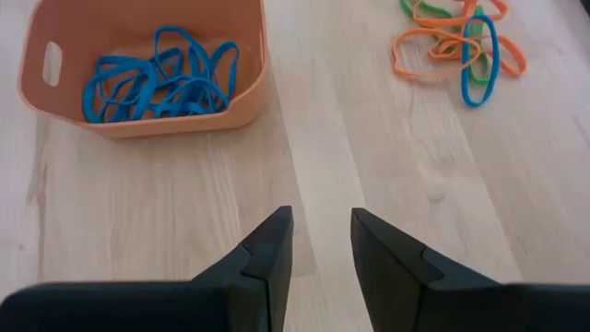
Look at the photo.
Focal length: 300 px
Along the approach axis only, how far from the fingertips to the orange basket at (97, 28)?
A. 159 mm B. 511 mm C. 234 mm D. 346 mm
A
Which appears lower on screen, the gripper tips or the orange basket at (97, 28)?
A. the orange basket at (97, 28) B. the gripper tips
B
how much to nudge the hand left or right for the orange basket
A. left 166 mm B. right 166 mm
A
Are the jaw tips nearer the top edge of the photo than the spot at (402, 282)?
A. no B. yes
B
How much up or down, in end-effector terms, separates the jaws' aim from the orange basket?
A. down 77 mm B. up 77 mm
B
